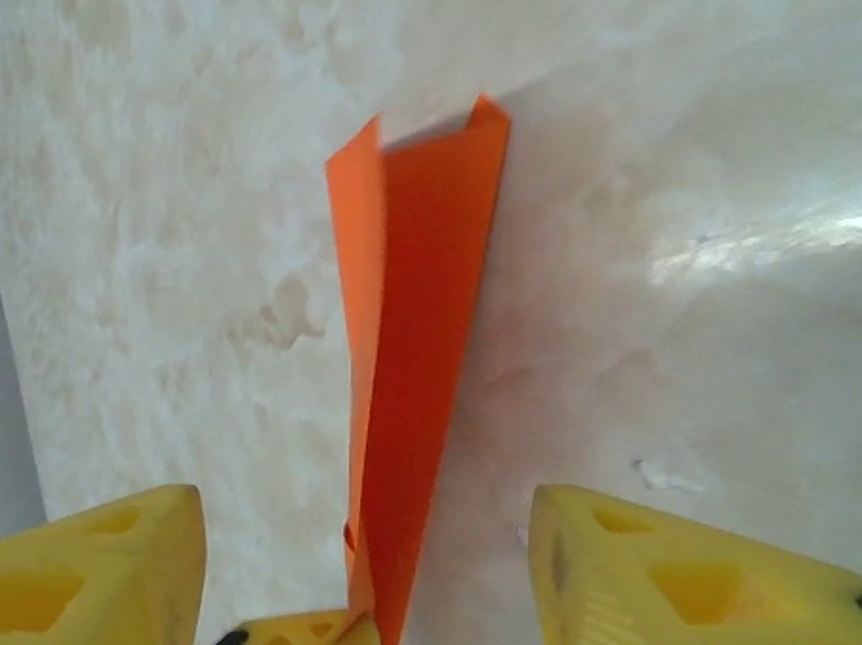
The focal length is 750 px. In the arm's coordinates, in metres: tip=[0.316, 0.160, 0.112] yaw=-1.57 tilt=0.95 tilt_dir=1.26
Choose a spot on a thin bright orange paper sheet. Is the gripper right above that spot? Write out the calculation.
Thin bright orange paper sheet: at (414, 204)
Where the gripper would land: (756, 349)
Error right in the picture: about -0.090 m
Error up in the picture: about 0.022 m
Picture right, in the arm's axes = (cos(yaw), sin(yaw)) = (cos(-1.57), sin(-1.57)) = (0.001, -1.000)
Picture up, in the arm's axes = (-sin(yaw), cos(yaw)) = (1.000, 0.001)
Move = error right * picture right + error up * picture up = -0.090 * (0.001, -1.000) + 0.022 * (1.000, 0.001) = (0.022, 0.090) m
New position = tip + move = (0.316, 0.160) + (0.022, 0.090) = (0.338, 0.250) m
Length of the move = sqrt(0.022^2 + 0.090^2) = 0.093 m
Lined up (within 0.02 m)? 0.093 >= 0.02, so no
